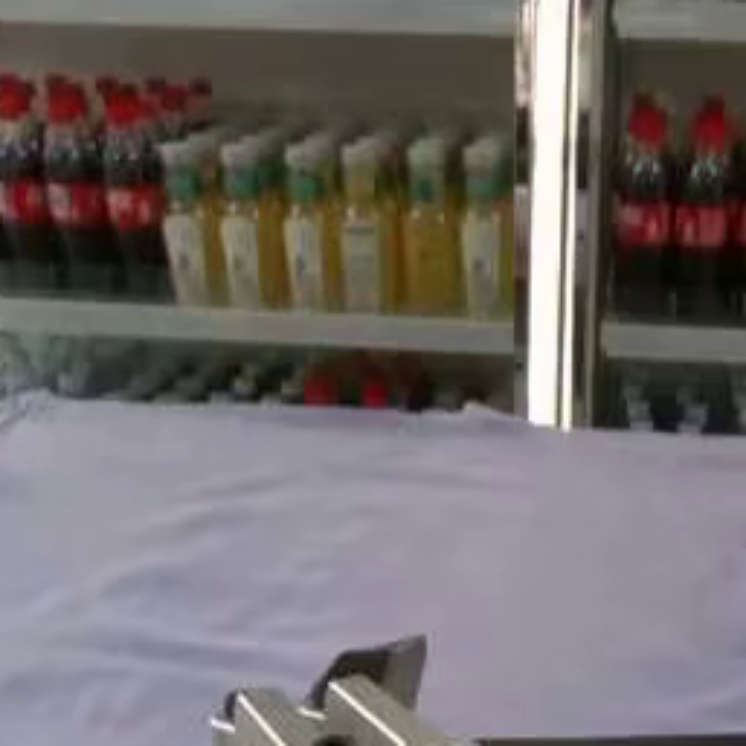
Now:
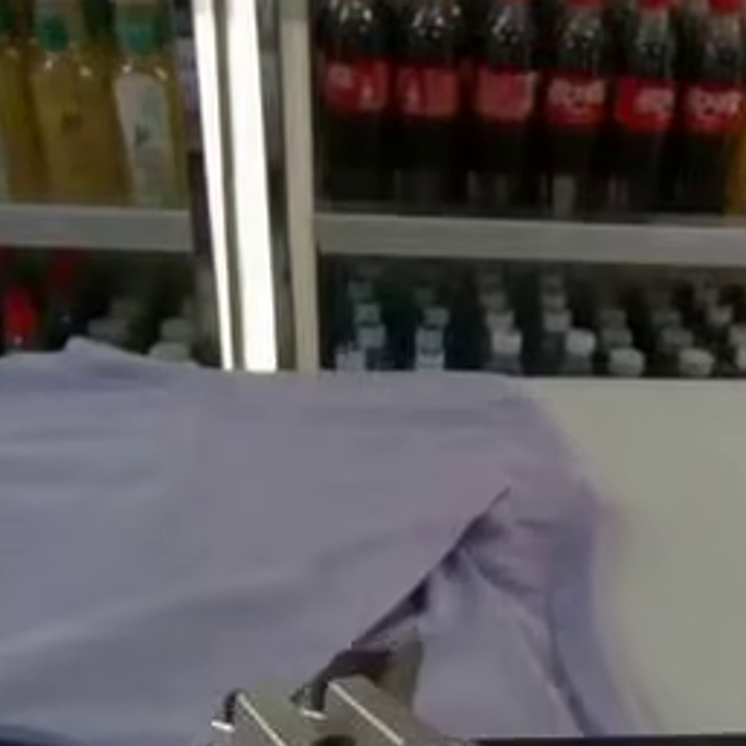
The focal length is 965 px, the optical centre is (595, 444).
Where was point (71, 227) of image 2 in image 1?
[421, 335]
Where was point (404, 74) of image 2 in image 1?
[682, 212]
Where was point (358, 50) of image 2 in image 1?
[646, 195]
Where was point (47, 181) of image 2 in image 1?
[407, 300]
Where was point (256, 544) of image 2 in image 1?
[598, 535]
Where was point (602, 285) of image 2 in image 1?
out of view
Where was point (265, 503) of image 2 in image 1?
[601, 512]
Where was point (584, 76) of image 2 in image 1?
out of view
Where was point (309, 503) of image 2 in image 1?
[630, 514]
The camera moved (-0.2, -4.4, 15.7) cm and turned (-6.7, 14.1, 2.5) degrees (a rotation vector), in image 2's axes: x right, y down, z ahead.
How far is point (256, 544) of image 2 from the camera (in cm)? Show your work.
Same point in image 1: (598, 535)
Lens distortion: small
With the camera's turn undone = (598, 535) rotated by (6.7, -14.1, -2.5) degrees = (358, 427)
Parallax in y = 427 - 544 = -117 px
Pixels from centre = 427 - 444 = -17 px
Depth = (focal length * move down - pixels from centre * move ahead) / parallax = (965 * (-4.4) - (-17) * 15.7) / (-117) = (-4246 - (-266.9)) / (-117) = -3979.1 / (-117) = 34.0 cm
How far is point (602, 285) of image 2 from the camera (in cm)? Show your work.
Same point in image 1: out of view, so can't triangulate
Depth by eye ≈ 126.1 cm
